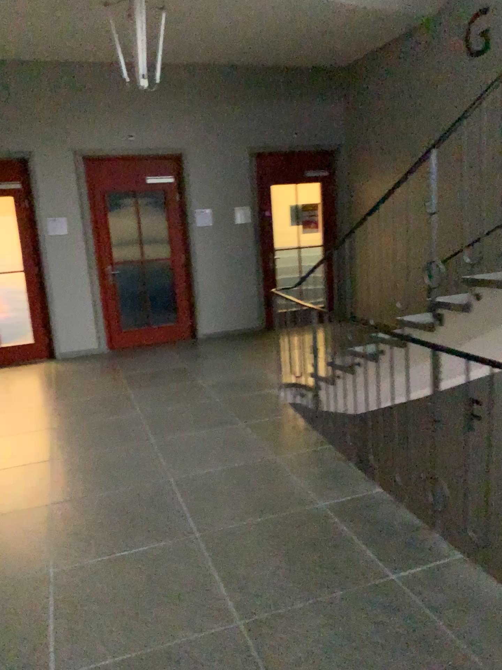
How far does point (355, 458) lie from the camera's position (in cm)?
349

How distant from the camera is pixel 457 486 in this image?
2.49 meters

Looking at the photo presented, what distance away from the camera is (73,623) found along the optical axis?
2186mm

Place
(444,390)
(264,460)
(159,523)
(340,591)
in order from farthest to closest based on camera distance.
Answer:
(264,460) → (159,523) → (444,390) → (340,591)

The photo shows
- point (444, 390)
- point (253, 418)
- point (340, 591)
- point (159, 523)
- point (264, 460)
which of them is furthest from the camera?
point (253, 418)

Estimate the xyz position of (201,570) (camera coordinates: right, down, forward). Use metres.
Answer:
(-0.21, 1.07, 2.46)

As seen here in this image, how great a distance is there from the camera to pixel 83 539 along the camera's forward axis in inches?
109

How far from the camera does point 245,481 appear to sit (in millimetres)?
3285

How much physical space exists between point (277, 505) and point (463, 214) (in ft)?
6.36

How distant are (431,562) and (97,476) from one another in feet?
6.71

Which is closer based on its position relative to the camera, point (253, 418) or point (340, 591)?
point (340, 591)

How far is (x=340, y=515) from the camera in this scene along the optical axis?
112 inches

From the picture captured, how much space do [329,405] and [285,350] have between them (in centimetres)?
58

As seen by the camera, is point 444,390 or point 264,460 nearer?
point 444,390

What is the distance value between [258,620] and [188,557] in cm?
54

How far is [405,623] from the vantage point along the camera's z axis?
6.82 ft

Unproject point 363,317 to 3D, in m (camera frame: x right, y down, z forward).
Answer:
(0.86, -0.08, 4.22)

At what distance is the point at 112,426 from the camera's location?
171 inches

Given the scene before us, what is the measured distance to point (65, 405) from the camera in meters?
4.93

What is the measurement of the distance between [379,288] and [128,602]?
261 cm

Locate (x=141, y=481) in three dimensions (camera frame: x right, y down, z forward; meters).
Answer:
(-0.65, 0.93, 3.36)

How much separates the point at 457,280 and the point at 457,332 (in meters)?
0.32
